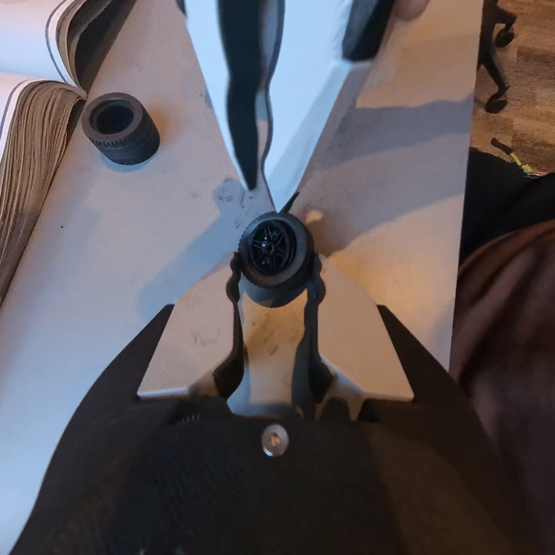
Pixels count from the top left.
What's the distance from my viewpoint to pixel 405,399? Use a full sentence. Pixel 405,399 appears at a camera distance of 6.1 cm.
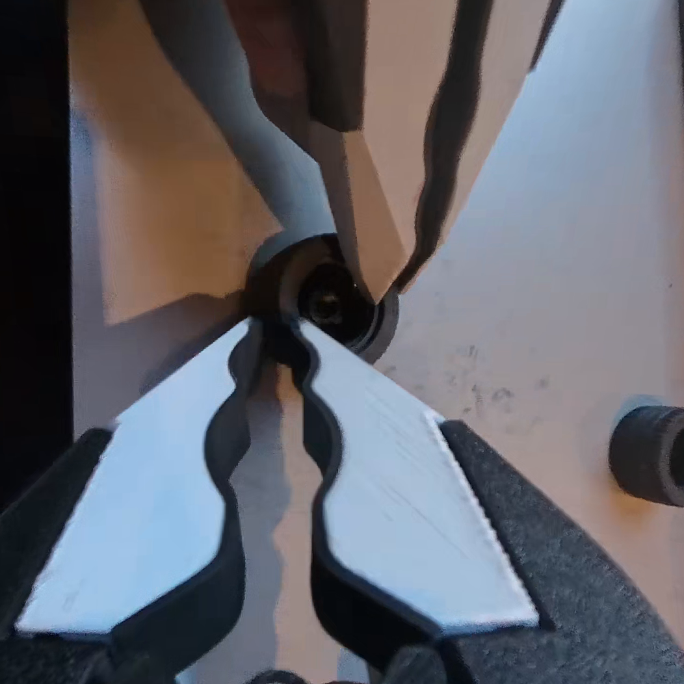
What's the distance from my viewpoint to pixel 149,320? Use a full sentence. Pixel 149,320 appears at a camera distance of 15.6 cm.
